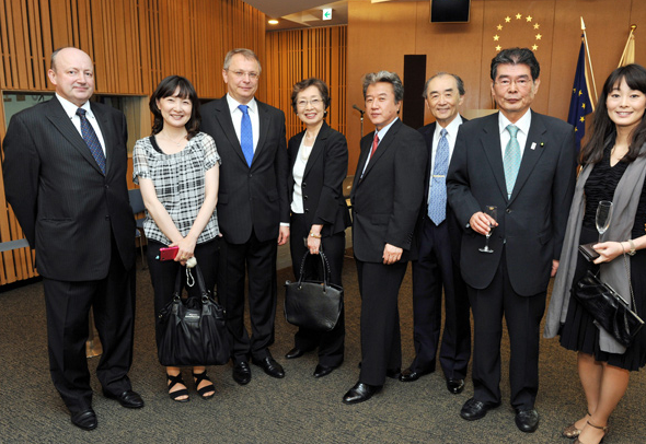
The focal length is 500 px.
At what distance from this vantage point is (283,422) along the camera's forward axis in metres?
2.81

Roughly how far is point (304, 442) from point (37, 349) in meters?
2.35

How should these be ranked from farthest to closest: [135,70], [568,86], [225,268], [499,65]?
[568,86] → [135,70] → [225,268] → [499,65]

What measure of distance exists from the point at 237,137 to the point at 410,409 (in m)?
1.90

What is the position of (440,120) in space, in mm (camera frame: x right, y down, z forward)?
(737, -634, 3138)

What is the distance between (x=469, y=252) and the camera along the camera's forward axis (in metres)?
2.67

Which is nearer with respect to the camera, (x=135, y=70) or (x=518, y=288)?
(x=518, y=288)

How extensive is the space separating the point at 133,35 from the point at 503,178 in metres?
5.32

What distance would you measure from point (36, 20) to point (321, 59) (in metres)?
7.01

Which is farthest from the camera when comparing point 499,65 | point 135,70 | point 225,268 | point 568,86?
point 568,86

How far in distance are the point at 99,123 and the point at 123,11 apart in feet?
13.2

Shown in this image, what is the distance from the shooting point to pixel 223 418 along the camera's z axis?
9.37 feet

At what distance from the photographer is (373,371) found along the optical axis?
3006mm

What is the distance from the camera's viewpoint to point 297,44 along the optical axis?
1162 centimetres

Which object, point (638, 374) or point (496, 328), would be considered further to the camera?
point (638, 374)

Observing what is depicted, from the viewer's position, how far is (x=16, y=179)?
255cm

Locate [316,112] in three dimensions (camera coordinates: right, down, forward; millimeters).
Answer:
(-38, -698, 3195)

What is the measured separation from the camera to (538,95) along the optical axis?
8.07 m

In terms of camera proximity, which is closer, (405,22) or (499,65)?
(499,65)

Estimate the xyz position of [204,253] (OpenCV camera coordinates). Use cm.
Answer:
(-69, 18, 294)

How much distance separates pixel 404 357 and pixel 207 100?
5545 millimetres

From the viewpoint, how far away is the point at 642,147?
223cm

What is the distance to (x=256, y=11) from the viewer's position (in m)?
8.32
